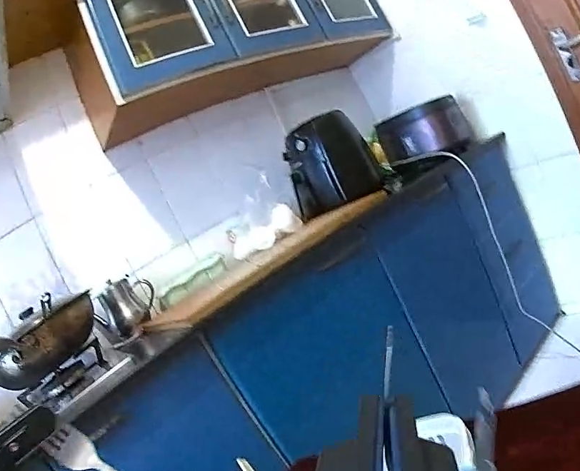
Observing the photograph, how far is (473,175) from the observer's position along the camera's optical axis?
1.308m

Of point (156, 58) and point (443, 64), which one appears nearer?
point (156, 58)

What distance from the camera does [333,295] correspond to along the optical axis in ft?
3.145

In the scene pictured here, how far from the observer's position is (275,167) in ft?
4.447

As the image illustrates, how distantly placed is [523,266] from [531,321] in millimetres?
203

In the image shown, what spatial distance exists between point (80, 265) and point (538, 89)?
1.528 metres

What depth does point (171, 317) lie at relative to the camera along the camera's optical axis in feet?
2.923

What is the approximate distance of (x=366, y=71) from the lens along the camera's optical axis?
5.805 ft

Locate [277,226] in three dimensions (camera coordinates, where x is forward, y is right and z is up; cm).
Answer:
(119.8, -3.5, 2.5)

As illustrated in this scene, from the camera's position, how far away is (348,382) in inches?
36.70

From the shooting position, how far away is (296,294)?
909mm

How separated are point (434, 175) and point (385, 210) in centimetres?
23.5

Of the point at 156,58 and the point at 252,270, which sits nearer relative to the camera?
the point at 252,270

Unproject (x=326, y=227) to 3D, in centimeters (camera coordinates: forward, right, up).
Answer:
(97.0, 7.9, 1.8)

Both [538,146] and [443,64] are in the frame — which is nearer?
[538,146]

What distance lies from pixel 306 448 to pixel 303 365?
17.9 cm

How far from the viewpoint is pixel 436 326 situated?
3.626 ft

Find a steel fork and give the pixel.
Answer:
[95, 461]
